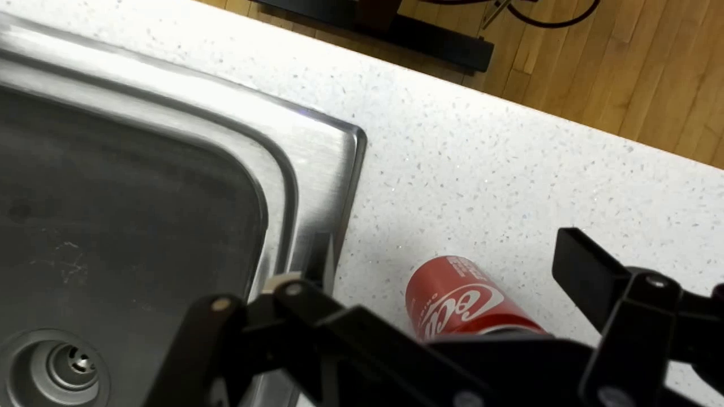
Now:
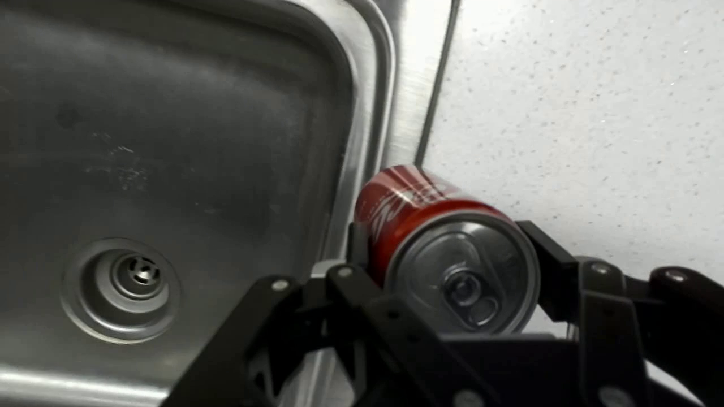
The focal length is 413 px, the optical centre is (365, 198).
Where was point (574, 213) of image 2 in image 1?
hidden
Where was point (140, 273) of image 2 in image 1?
[79, 361]
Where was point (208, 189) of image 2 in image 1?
[147, 286]
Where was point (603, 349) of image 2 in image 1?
on the gripper
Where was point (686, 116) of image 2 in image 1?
hidden
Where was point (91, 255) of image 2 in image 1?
[26, 345]
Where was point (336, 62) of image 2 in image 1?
[253, 192]
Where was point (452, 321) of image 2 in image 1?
out of view
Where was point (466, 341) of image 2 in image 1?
on the gripper
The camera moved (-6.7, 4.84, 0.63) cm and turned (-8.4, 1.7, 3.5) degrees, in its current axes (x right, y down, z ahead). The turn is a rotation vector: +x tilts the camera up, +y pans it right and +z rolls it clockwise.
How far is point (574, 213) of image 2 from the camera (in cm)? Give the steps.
Same point in image 1: hidden, so can't triangulate
Depth by eye: about 29.4 cm
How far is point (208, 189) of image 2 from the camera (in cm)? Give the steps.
Same point in image 1: (147, 286)
Lens distortion: small
With the camera's turn undone = (147, 286) rotated by (8.4, -1.7, -3.5) degrees = (140, 238)
Parallax in x = 140 - 208 = -68 px
Pixels from centre = 140 - 365 = -225 px
Depth = (focal length * move right - pixels from centre * move ahead) / parallax = (413 * (-6.7) - (-225) * 0.63) / (-68) = (-2767.1 - (-141.75)) / (-68) = -2625.35 / (-68) = 38.6 cm
